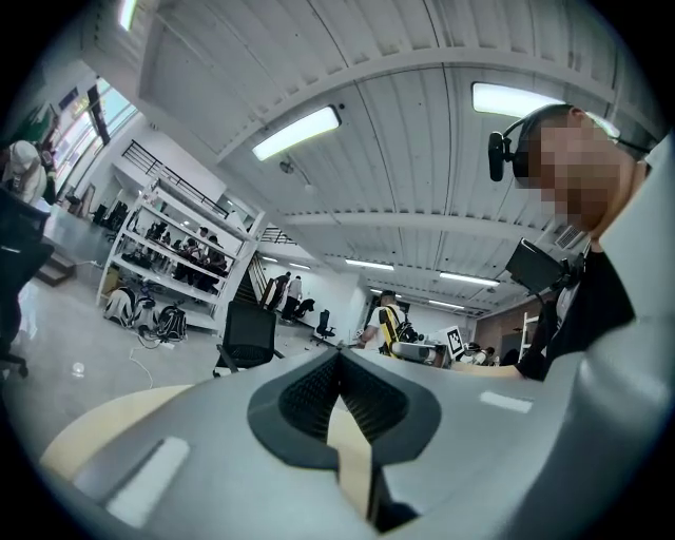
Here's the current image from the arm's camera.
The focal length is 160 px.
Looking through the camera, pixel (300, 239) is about 169.0 in away.
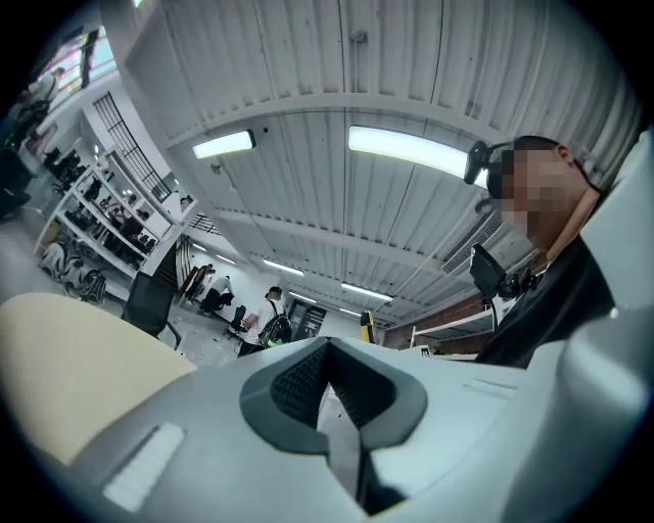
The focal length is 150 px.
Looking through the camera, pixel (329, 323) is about 219.6 in away.
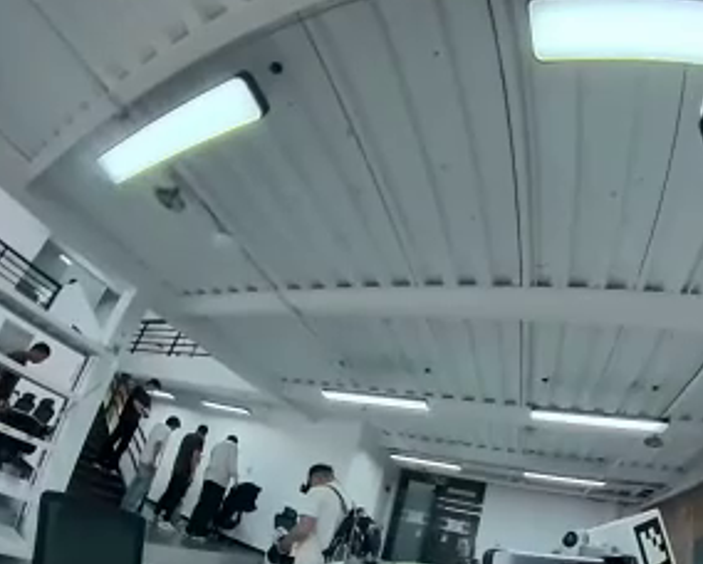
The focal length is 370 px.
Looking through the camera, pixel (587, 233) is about 73.7 in away.
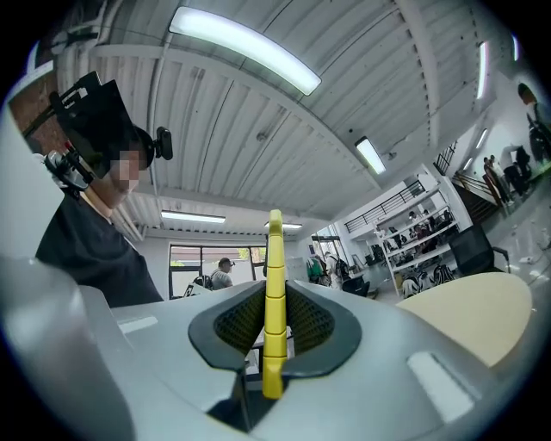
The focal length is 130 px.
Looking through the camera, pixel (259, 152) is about 67.9 in away.
